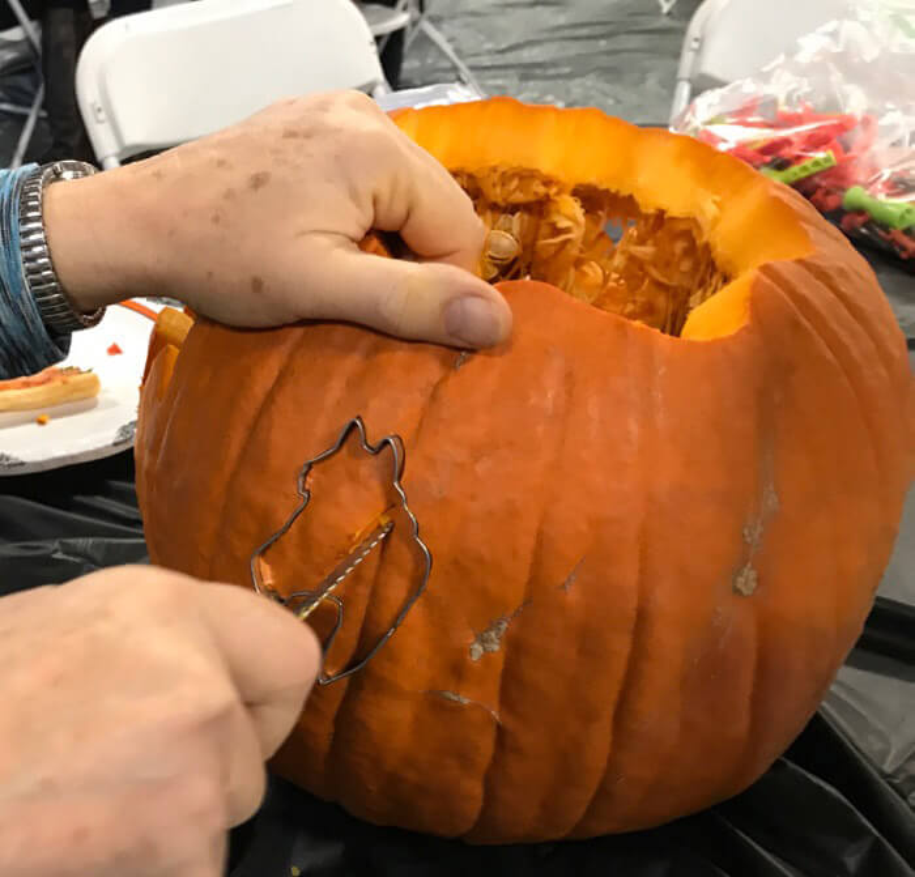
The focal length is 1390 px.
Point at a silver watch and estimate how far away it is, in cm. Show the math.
Location: (41, 252)
Opposite edges: (42, 166), (56, 333)
Apparent size = √((56 - 42)² + (333 - 166)²) = 168 px
Actual size ≈ 6.7 cm
Distance from the camera = focal length × actual size / apparent size = 1390 × 6.7 / 168 = 55.4 cm
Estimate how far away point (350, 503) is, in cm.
47.9
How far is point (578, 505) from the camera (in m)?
0.474
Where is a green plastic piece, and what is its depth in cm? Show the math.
Location: (801, 169)
Opposite edges: (766, 175), (834, 160)
Apparent size = √((834 - 766)² + (175 - 160)²) = 70 px
Actual size ≈ 4.8 cm
Distance from the camera = focal length × actual size / apparent size = 1390 × 4.8 / 70 = 95.3 cm
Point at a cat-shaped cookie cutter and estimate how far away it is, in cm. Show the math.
Location: (353, 556)
Opposite edges: (319, 684), (361, 420)
Apparent size = √((361 - 319)² + (684 - 420)²) = 267 px
Actual size ≈ 9.2 cm
Distance from the camera = focal length × actual size / apparent size = 1390 × 9.2 / 267 = 47.9 cm
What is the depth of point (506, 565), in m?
0.474
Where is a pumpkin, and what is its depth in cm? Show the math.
Location: (565, 490)
Opposite edges: (277, 757), (863, 260)
Apparent size = √((863 - 277)² + (757 - 260)²) = 768 px
Actual size ≈ 27.5 cm
Distance from the camera = focal length × actual size / apparent size = 1390 × 27.5 / 768 = 49.8 cm
